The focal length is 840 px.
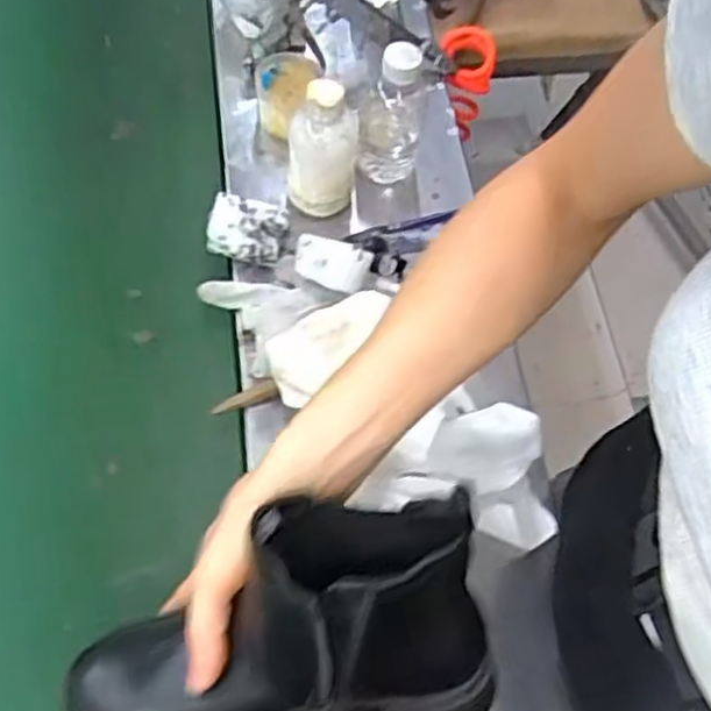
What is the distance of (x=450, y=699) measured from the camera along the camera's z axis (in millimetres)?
451

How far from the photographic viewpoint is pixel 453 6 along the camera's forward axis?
3.291 ft

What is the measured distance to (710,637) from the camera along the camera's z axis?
37.7 centimetres

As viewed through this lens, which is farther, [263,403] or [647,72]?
[263,403]

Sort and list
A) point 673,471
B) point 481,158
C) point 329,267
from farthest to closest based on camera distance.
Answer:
point 481,158, point 329,267, point 673,471

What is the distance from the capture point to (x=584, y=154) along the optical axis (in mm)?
422

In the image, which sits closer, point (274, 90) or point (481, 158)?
point (274, 90)

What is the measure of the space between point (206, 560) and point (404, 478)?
0.747 ft

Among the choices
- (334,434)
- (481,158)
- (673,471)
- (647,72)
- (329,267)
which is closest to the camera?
(673,471)

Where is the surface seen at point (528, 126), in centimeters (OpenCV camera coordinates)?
(30.2, -39.9, 145.9)

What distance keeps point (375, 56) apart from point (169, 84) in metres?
0.237

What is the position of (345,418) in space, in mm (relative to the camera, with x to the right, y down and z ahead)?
(-6, 33, 447)

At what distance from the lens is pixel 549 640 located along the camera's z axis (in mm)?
617

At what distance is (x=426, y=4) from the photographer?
3.077 ft

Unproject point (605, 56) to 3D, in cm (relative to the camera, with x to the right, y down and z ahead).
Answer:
(30.6, -36.6, 102.7)

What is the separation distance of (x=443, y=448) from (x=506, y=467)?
0.052 metres

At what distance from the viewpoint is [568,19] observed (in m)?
1.012

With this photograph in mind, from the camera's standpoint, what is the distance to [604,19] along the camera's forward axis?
1015 millimetres

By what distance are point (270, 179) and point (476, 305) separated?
0.391 meters

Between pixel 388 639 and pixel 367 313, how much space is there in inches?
10.27

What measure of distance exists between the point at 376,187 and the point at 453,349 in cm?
37.4

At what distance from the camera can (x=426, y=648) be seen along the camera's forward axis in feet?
1.479
